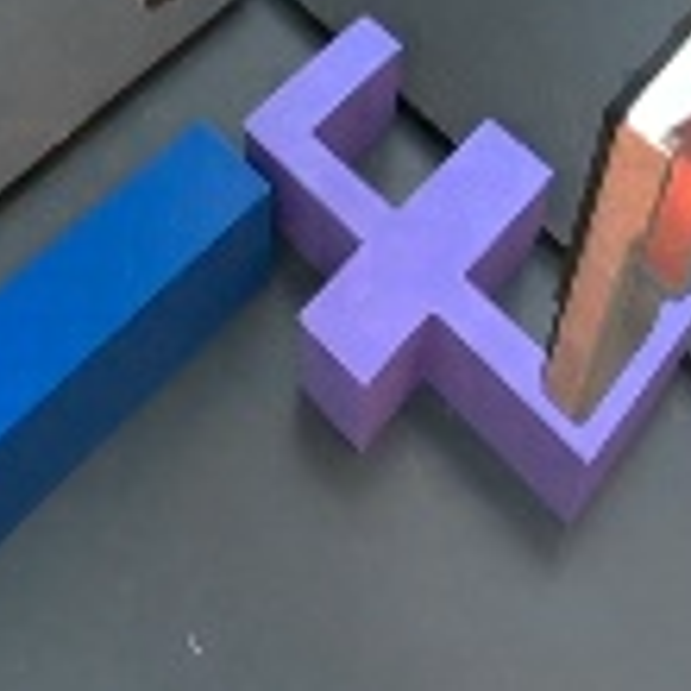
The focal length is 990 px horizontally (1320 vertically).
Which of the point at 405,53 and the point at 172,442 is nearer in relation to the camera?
the point at 172,442

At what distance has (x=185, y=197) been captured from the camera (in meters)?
0.334

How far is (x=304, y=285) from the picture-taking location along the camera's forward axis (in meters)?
0.368

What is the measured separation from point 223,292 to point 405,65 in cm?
11.1

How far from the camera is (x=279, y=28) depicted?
43.2cm

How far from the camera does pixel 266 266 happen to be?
0.361 m

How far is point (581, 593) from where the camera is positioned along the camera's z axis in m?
0.316

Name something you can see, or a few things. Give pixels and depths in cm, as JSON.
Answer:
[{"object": "purple block", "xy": [442, 285], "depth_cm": 33.1}]

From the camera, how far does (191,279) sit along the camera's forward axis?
1.076ft

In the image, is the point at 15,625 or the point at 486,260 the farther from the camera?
the point at 486,260

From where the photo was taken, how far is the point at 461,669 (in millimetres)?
303

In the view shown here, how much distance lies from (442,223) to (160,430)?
0.111m

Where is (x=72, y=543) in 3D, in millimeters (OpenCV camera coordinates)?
(-89, 48, 316)

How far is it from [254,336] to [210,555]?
67mm

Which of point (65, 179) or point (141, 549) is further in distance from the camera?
point (65, 179)

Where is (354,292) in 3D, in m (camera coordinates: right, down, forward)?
(0.003, -0.013, 0.329)

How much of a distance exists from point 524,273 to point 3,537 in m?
0.199

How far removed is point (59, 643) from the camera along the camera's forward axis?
0.300 metres
